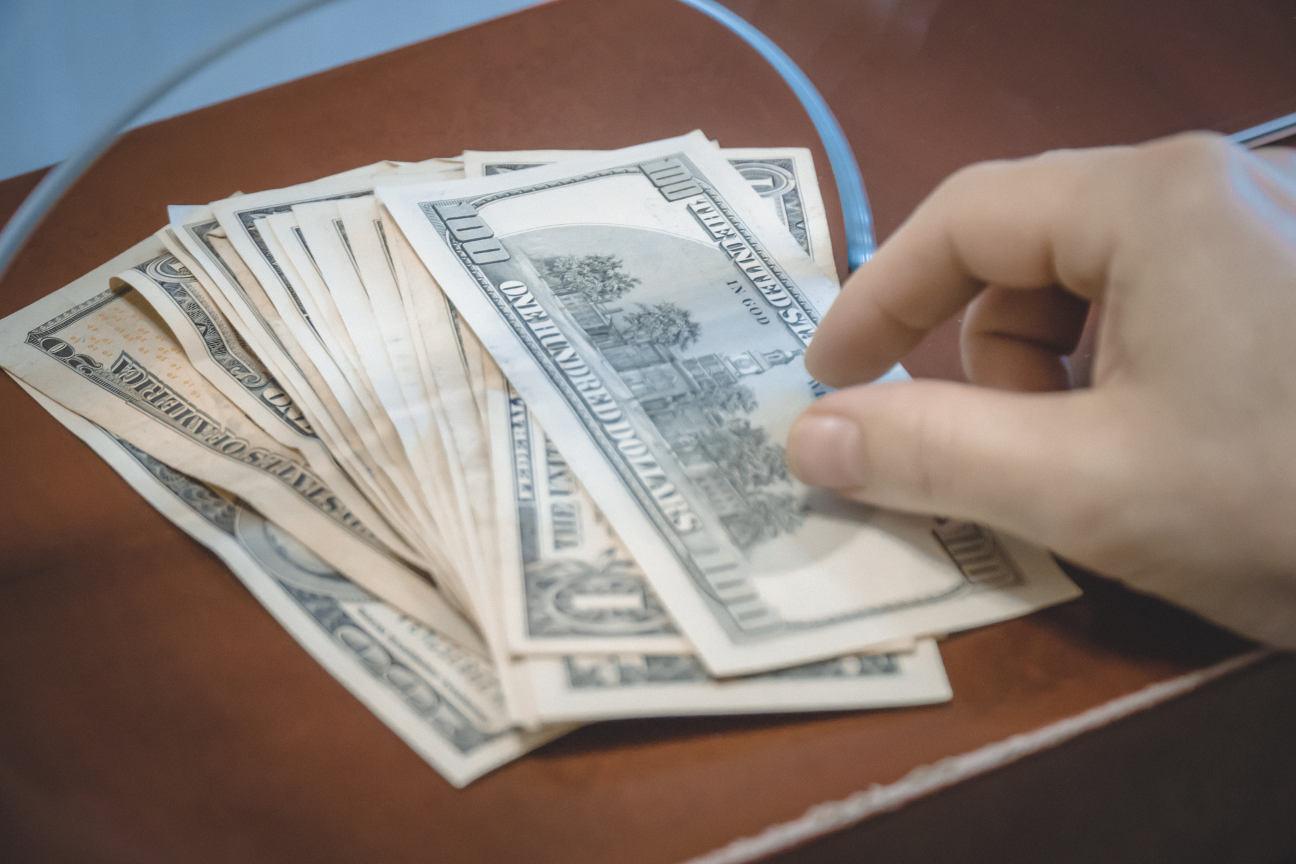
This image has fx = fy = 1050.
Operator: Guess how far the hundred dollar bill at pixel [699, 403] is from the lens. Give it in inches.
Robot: 9.0
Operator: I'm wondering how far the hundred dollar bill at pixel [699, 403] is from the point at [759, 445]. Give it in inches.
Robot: 0.7
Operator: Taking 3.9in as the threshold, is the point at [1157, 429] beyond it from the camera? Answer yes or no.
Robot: Yes.
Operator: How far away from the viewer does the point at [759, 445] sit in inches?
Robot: 8.7
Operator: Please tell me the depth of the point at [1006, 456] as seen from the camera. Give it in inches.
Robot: 6.5
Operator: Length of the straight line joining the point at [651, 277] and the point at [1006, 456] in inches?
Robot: 4.6
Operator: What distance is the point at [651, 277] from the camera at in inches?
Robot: 10.2
